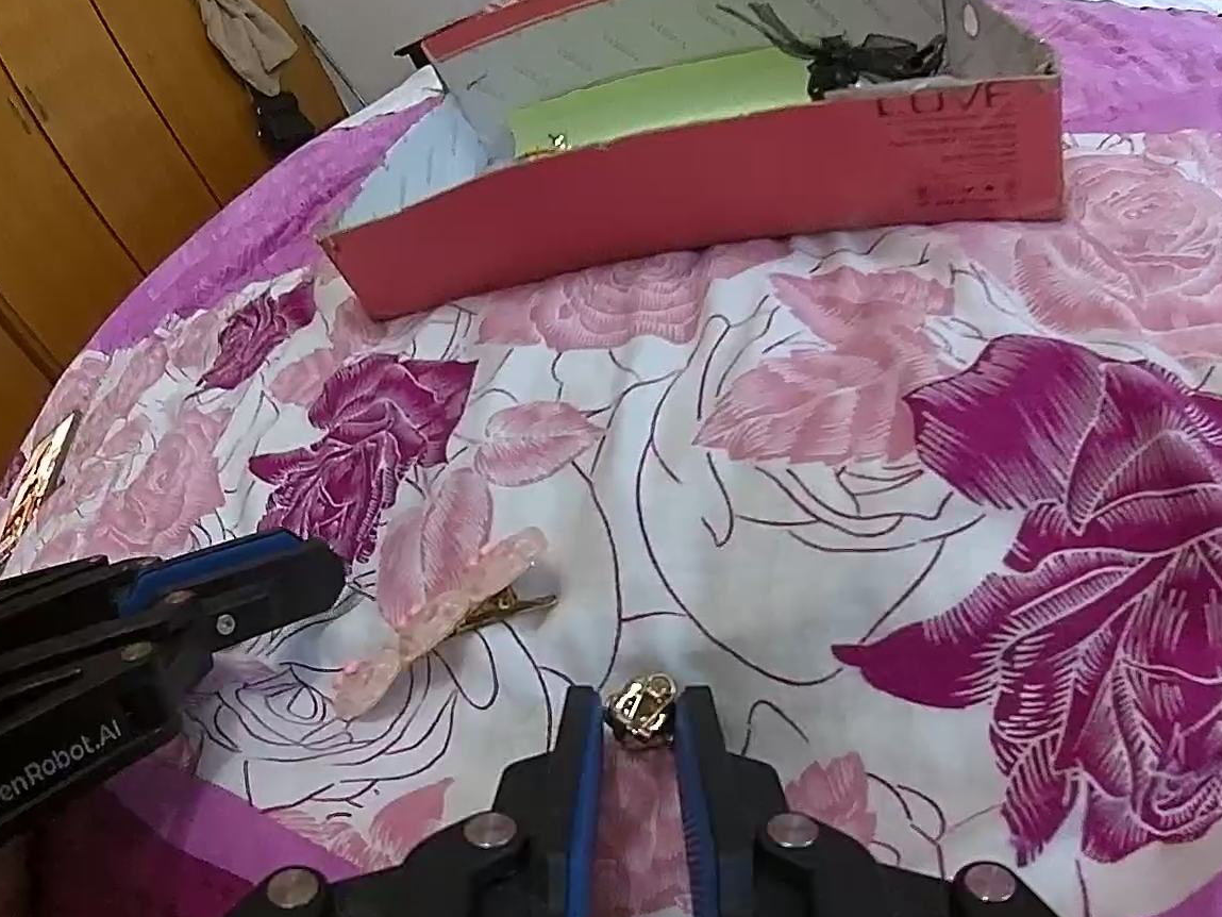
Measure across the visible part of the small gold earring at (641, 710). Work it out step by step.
Physical size ≈ 1.3 cm
Opposite edges: (641, 677), (641, 748)
Size in the image = 748 - 677 = 71 px
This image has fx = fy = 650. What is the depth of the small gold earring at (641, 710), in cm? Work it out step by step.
Depth = focal length · physical size / size in the image = 650 · 1.3 / 71 = 11.9 cm
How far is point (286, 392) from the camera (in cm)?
23.4
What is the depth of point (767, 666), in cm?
11.6
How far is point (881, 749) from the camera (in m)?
0.10
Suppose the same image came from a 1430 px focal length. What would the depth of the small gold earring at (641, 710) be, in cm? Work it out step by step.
Depth = focal length · physical size / size in the image = 1430 · 1.3 / 71 = 26.2 cm
